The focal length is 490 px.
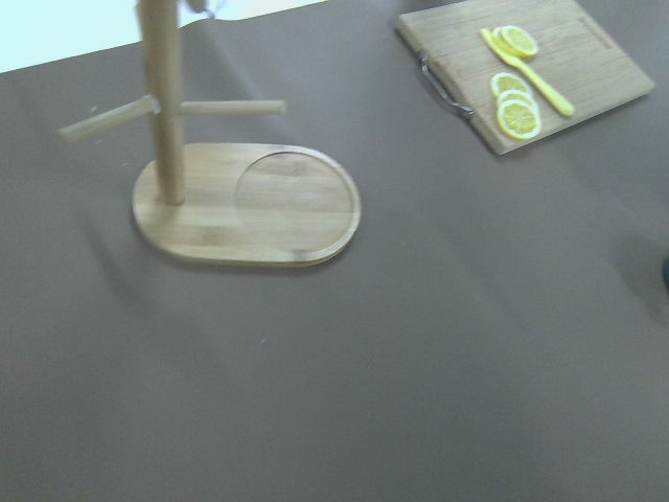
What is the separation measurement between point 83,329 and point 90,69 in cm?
28.6

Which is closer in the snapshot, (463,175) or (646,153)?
(463,175)

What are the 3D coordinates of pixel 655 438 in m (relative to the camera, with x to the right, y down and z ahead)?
(0.304, 0.175, 0.457)

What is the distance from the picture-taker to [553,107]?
618 mm

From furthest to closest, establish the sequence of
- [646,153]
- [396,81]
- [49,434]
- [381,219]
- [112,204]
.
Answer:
[646,153] > [396,81] > [381,219] > [112,204] > [49,434]

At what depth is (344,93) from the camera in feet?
1.876

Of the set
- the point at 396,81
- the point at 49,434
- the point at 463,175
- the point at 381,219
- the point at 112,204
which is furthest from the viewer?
the point at 396,81

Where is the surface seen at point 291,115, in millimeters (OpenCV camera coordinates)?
(-49, -153, 539)

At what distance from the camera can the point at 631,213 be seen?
589 millimetres

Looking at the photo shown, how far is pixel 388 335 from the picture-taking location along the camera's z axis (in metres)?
0.446

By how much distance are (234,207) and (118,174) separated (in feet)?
0.378

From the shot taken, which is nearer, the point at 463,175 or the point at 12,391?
the point at 12,391

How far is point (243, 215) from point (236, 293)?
75 millimetres

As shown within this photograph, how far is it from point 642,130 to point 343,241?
0.485 meters

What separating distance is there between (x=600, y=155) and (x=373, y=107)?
0.303 meters

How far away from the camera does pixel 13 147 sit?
17.75 inches

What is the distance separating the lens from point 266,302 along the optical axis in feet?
1.431

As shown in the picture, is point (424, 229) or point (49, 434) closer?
point (49, 434)

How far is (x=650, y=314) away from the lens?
0.525 metres

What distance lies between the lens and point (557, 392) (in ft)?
1.499

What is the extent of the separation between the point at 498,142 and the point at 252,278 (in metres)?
0.340

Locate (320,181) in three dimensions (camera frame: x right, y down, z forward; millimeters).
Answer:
(-15, -73, 491)

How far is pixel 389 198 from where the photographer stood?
0.517m
